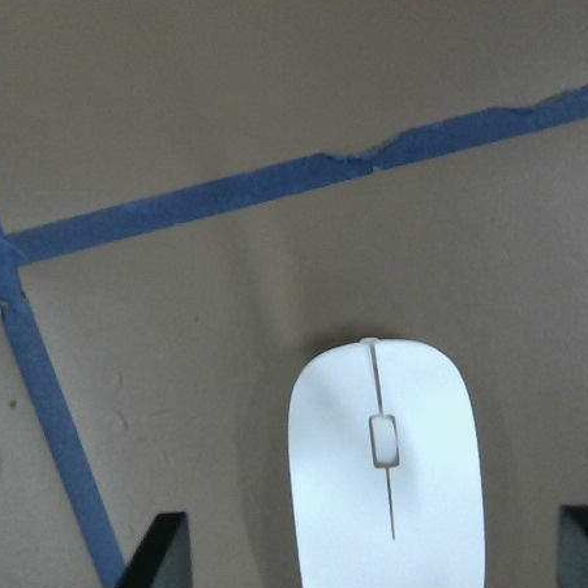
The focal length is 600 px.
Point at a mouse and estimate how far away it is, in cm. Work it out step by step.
Position in the image: (383, 498)
Edges: (290, 483), (480, 476)
Size in pixels = sqrt((480 - 290)^2 + (483 - 476)^2) = 190 px
True size ≈ 6.0 cm
Depth = focal length * true size / size in pixels = 600 * 6.0 / 190 = 18.9 cm
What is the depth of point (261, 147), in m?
0.18
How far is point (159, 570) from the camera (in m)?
0.12
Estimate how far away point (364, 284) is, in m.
0.19
